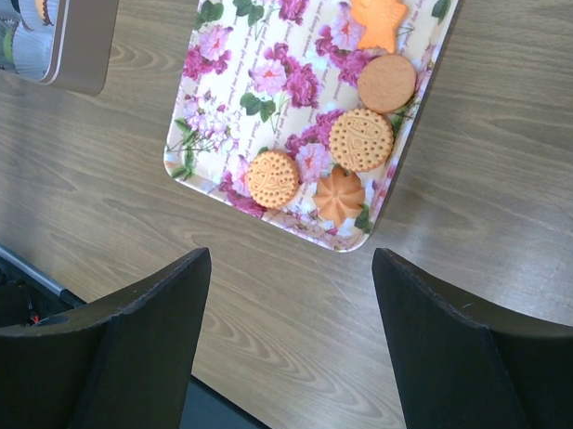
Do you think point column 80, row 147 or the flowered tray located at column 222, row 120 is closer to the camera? The nearer one is the flowered tray located at column 222, row 120.
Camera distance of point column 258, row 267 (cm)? Looks like 33.5cm.
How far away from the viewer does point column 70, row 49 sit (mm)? Looks like 364mm.
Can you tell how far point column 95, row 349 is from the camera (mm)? 66mm.
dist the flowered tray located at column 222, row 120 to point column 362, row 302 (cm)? About 20.3cm, straight-line.
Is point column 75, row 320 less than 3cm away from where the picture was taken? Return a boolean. False
